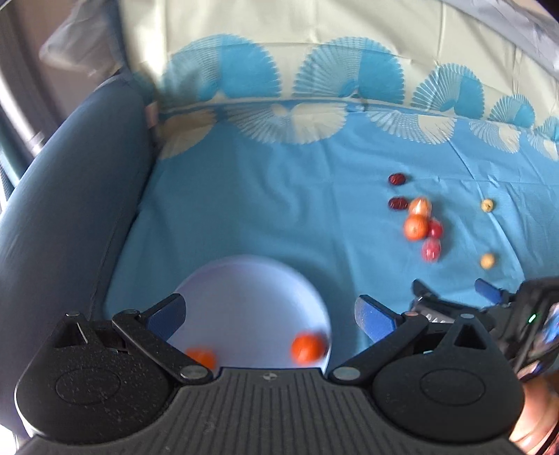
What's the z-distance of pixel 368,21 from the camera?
about 15.0 in
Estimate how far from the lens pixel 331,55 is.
about 17.5 in
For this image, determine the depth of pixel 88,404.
about 1.5 in
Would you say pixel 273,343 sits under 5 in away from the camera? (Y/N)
N
